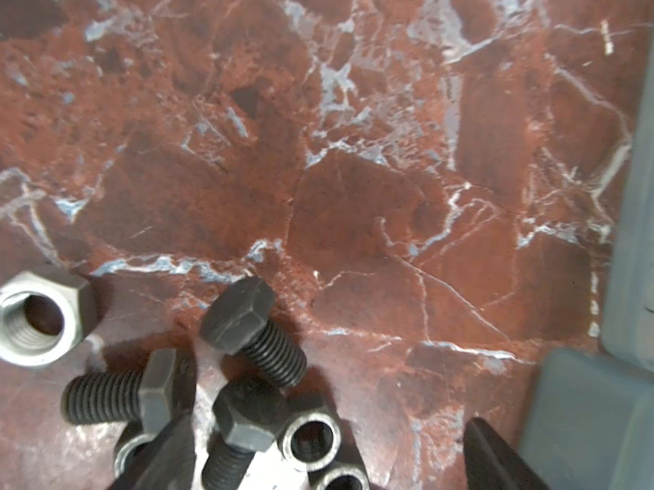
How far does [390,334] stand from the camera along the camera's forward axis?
0.138m

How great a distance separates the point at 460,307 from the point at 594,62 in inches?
4.10

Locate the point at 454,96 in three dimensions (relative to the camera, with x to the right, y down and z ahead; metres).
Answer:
(0.046, -0.050, 0.129)

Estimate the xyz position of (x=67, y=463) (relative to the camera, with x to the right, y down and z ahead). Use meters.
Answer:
(-0.084, 0.066, 0.120)

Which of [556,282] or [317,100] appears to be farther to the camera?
[556,282]

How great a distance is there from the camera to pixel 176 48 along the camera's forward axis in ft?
0.356

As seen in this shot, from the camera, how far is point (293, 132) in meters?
0.119

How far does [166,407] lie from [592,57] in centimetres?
18.8

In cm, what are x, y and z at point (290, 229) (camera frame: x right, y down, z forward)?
(-1.2, -0.5, 12.4)

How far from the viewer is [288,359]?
0.389ft

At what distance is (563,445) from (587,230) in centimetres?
7.9

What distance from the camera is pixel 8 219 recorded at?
10.7cm

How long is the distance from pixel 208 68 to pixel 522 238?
0.129 meters

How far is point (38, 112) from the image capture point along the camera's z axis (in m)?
0.104

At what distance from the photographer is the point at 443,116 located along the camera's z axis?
0.129 meters

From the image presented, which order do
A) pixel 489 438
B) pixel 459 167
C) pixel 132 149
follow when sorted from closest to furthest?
pixel 489 438, pixel 132 149, pixel 459 167

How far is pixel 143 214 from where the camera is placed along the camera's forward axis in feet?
0.373

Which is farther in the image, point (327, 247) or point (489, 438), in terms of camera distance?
point (327, 247)

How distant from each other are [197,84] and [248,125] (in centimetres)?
1.9

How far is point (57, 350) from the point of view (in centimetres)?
10.3

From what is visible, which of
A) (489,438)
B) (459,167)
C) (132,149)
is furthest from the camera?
(459,167)

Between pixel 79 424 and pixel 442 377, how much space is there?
0.407 ft
